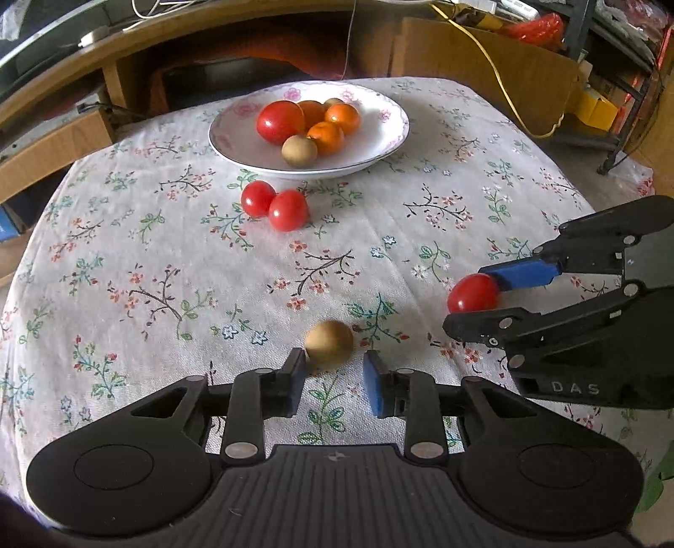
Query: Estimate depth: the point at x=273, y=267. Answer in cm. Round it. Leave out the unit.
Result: 20
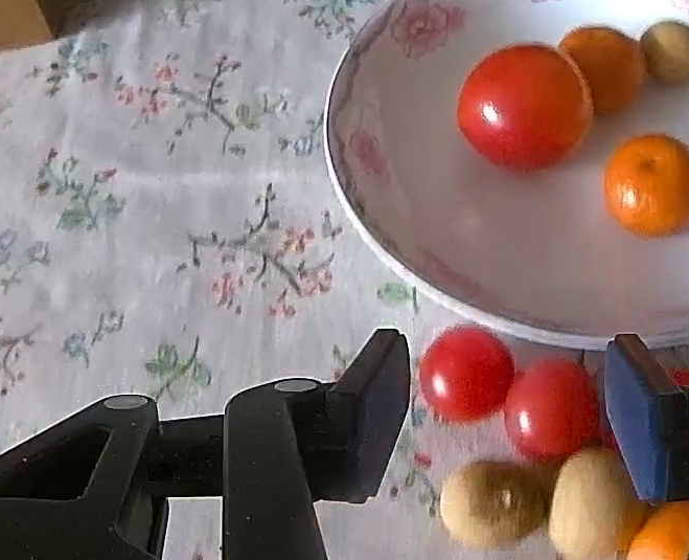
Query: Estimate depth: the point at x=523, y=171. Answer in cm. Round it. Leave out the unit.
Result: 26
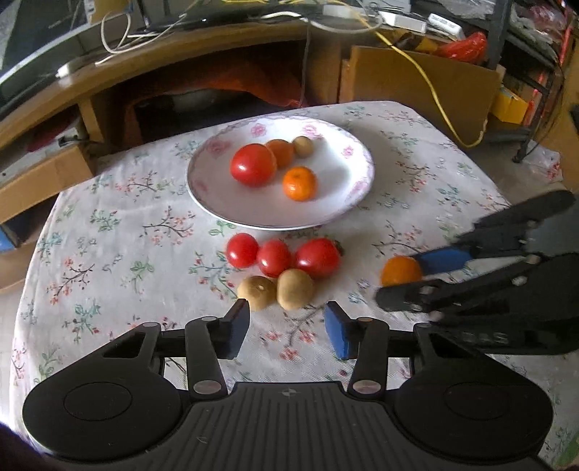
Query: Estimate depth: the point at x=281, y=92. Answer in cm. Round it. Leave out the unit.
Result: 45
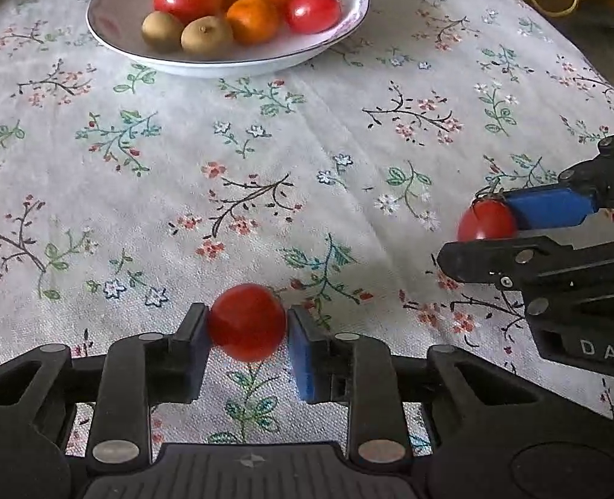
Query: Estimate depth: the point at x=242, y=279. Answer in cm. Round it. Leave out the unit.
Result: 18
